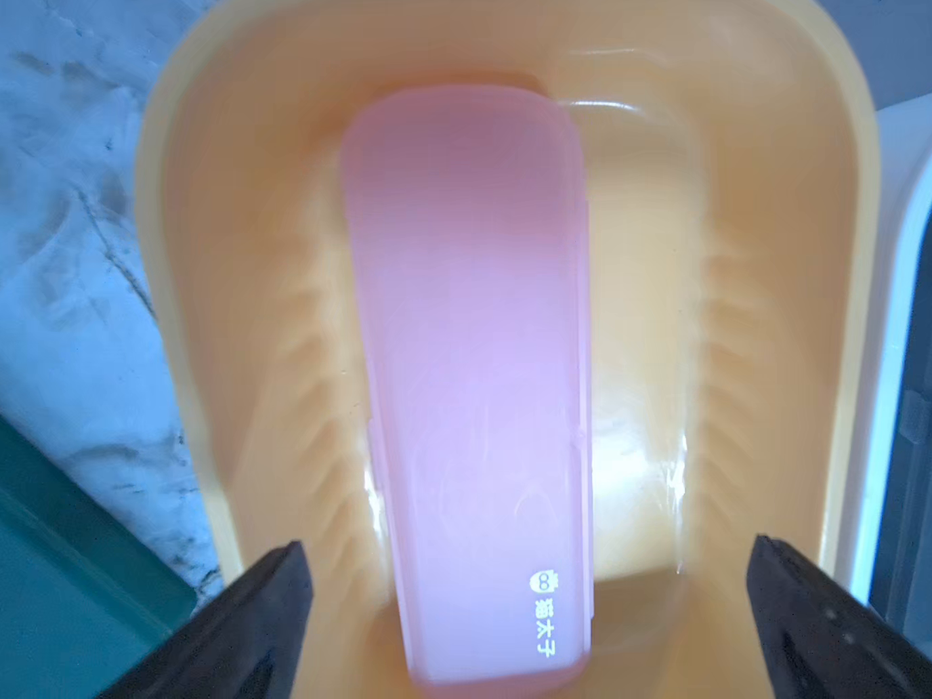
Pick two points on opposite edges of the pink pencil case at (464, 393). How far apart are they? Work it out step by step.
True size ≈ 7.3 cm
Opposite edges: (370, 403), (589, 380)
Size in pixels = √((589 − 370)² + (403 − 380)²) = 220 px
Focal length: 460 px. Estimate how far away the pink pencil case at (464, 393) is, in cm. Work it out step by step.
Depth = focal length × true size ÷ size in pixels = 460 × 7.3 ÷ 220 = 15.3 cm
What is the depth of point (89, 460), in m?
0.171
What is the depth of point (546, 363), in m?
0.152
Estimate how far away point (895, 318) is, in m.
0.113
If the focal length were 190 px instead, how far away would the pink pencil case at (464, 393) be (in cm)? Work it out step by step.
Depth = focal length × true size ÷ size in pixels = 190 × 7.3 ÷ 220 = 6.3 cm
